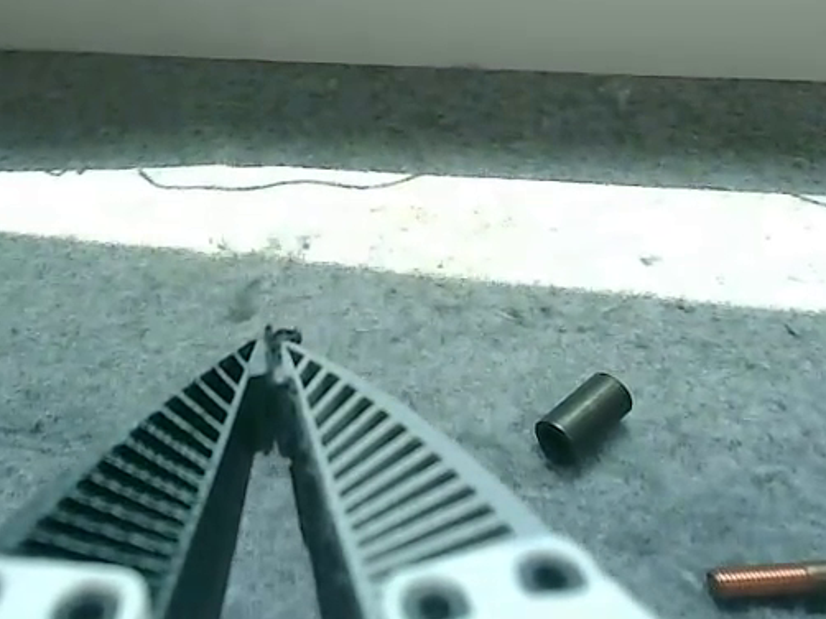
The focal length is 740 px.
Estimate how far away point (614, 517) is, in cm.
25.0
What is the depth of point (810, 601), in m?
0.228
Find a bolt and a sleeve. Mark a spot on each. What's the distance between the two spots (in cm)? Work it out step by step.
Bolt: at (777, 581), depth ≈ 22.8 cm
Sleeve: at (583, 415), depth ≈ 26.4 cm
Gap across the image ≈ 6.3 cm
Depth gap = 26.4 - 22.8 = 3.6 cm
Total distance = √(gap across the image² + depth gap²) = √(6.3² + 3.6²) = 7.3 cm
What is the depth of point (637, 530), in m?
0.247
